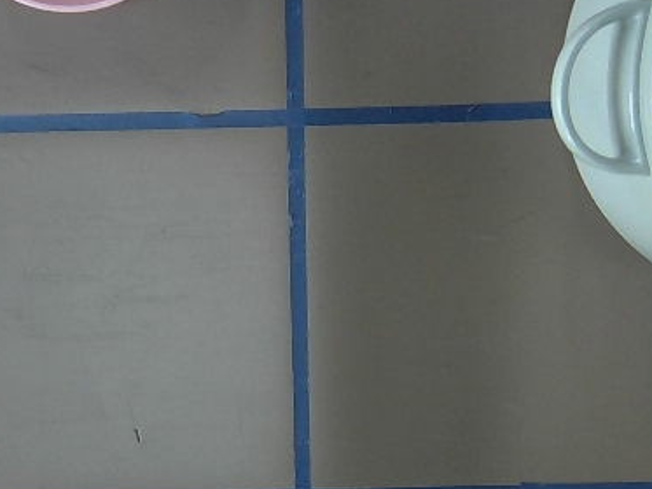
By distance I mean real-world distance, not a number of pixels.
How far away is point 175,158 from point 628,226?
249 mm

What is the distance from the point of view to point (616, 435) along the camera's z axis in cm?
50.8

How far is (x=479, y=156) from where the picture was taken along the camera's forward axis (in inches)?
18.44

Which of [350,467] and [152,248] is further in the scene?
[350,467]

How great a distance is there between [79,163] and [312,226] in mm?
139

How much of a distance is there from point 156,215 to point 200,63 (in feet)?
0.299

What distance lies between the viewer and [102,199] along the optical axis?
0.467 m

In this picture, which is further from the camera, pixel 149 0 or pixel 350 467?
pixel 350 467

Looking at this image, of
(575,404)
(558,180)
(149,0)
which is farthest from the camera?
(575,404)

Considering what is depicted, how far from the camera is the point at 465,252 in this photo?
0.480 m

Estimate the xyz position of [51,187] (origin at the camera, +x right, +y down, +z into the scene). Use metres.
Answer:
(-0.159, -0.033, 0.464)

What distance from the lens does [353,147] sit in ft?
1.526

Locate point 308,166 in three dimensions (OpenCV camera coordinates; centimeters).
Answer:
(-1.0, -4.5, 46.7)

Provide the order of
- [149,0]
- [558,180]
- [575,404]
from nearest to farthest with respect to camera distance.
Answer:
[149,0]
[558,180]
[575,404]

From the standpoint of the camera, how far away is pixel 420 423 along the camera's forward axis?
19.79 inches

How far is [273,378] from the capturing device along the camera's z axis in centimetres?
49.4

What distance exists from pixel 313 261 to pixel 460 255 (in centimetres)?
8.7

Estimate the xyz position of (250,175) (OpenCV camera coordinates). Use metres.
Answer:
(-0.044, -0.040, 0.467)

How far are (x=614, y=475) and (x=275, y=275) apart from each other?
9.80 inches

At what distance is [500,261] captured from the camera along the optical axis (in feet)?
1.581

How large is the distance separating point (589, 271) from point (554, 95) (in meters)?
0.159

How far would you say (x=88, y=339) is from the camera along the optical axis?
1.590 feet

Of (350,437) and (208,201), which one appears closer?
(208,201)
